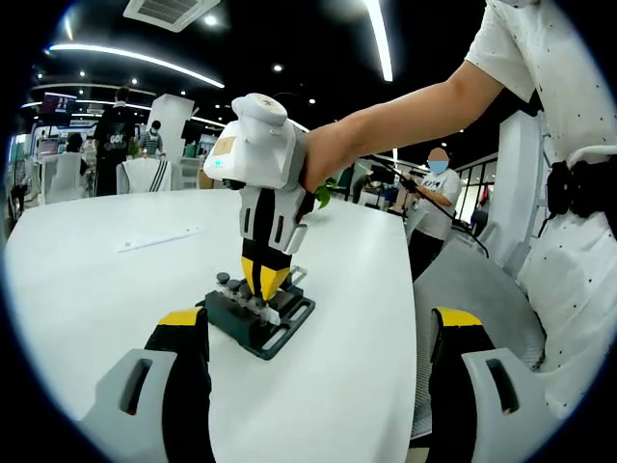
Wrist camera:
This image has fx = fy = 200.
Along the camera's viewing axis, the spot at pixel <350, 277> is 0.471 metres out.
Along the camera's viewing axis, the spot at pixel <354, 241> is 0.767 metres out.
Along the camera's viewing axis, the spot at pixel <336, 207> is 1.525 metres out.
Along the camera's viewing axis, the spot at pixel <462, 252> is 0.371 metres out.
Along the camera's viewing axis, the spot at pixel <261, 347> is 0.211 metres out.
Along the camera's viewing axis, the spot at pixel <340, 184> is 2.048 metres out.
